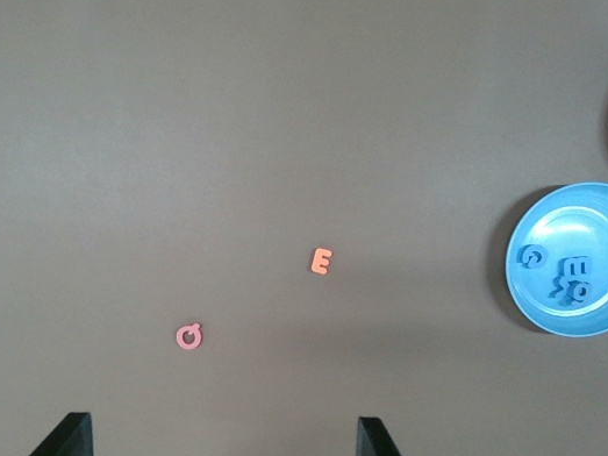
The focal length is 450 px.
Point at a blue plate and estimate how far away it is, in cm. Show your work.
Pixel: (564, 257)
Opposite edges: (563, 187), (563, 334)
Span in pixels = 334 - 187 = 147 px
True span: about 19.0 cm
Depth = focal length * true span / span in pixels = 450 * 19.0 / 147 = 58.2 cm
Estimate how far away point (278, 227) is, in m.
0.592
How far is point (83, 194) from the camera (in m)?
0.588
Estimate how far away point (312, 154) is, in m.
0.581
